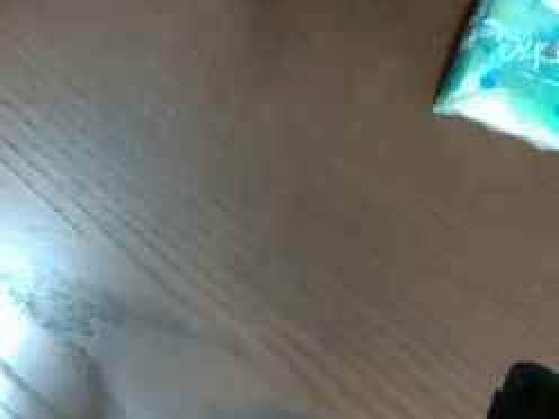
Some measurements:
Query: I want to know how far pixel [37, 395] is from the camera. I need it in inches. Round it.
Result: 13 inches
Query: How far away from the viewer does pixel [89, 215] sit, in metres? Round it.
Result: 0.32 metres
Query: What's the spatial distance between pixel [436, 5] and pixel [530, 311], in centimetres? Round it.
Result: 14 centimetres
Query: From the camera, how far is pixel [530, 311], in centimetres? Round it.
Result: 36 centimetres
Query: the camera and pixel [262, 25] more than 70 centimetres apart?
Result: no
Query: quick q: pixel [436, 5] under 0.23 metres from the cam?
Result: no
